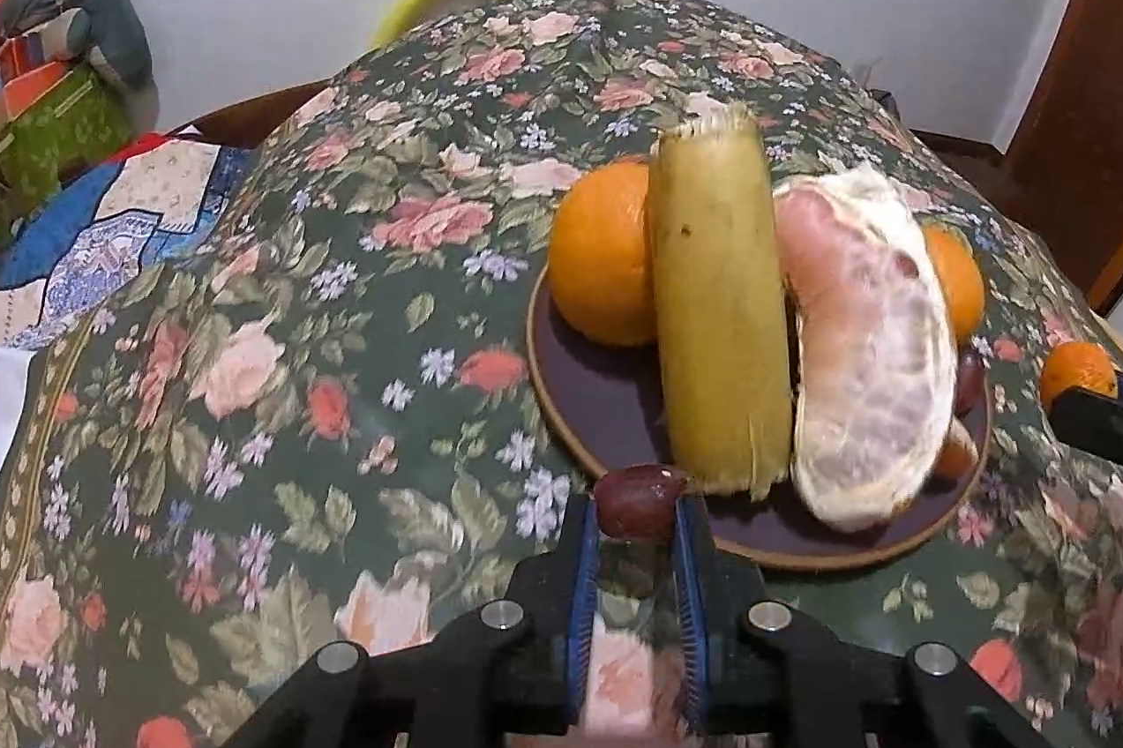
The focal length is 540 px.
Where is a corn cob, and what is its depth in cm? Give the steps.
Pixel: (716, 309)
Edges: (657, 310), (783, 299)
Apparent size = √((783 − 657)² + (310 − 299)²) = 126 px
Real size ≈ 3.5 cm
Distance = focal length × real size / apparent size = 540 × 3.5 / 126 = 15.0 cm
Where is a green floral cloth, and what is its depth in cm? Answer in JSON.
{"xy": [241, 354], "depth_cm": 17.3}
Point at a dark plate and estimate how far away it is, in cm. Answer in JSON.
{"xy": [602, 423], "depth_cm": 17.8}
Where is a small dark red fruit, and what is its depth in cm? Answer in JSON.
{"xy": [640, 499], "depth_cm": 12.2}
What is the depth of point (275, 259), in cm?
20.8
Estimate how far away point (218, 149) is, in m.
0.595
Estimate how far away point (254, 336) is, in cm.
18.0
